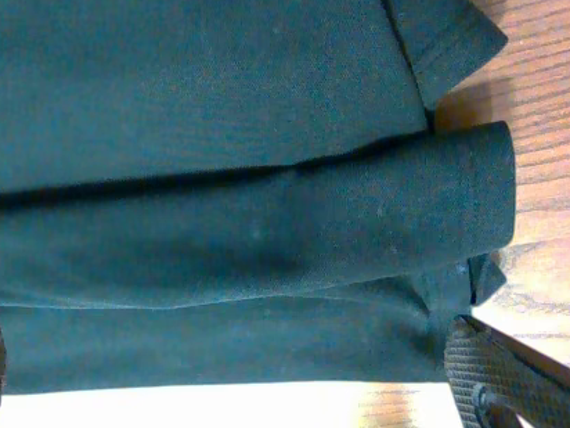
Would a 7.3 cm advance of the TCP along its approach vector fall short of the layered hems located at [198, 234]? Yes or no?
yes
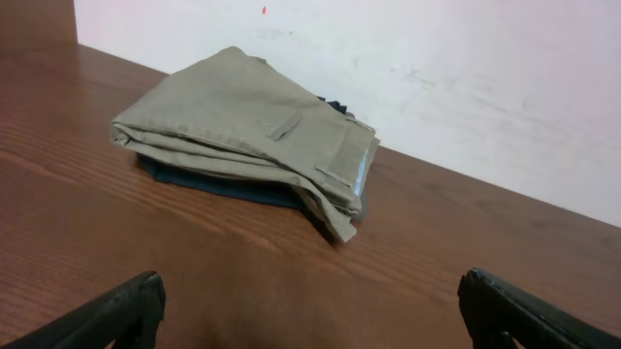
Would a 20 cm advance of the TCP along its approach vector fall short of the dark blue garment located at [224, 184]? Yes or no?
yes
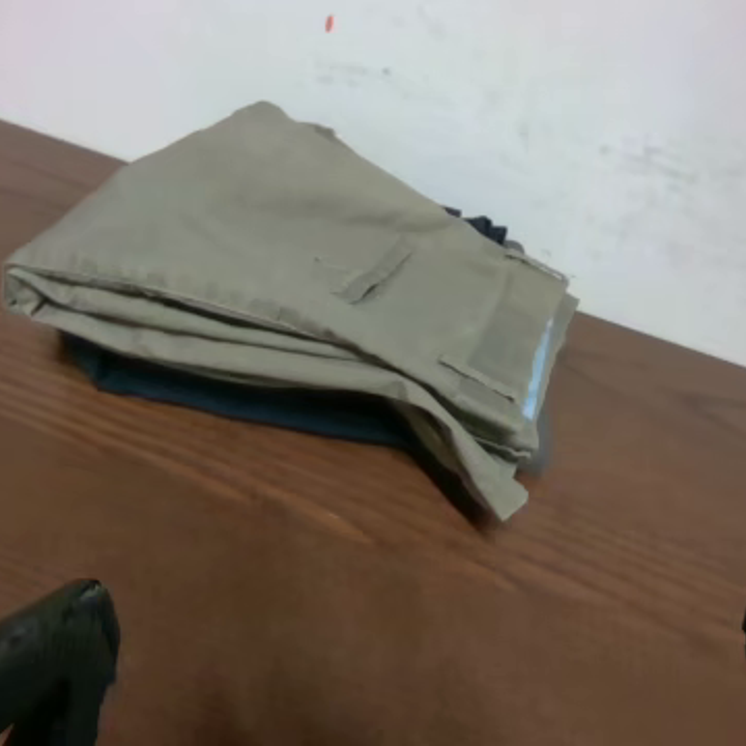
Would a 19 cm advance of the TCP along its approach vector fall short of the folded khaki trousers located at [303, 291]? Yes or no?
yes
